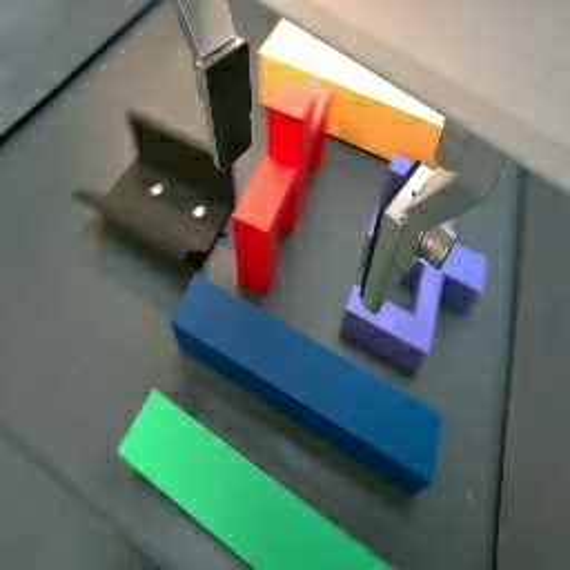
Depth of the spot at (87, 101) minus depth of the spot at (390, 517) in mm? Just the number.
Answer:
177
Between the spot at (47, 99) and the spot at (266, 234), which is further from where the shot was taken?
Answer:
spot at (47, 99)
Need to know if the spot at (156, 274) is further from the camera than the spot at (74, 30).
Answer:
nope
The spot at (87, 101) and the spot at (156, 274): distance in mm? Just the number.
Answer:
225
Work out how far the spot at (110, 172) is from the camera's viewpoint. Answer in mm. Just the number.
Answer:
373
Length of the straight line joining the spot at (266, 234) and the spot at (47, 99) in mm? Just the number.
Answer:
345
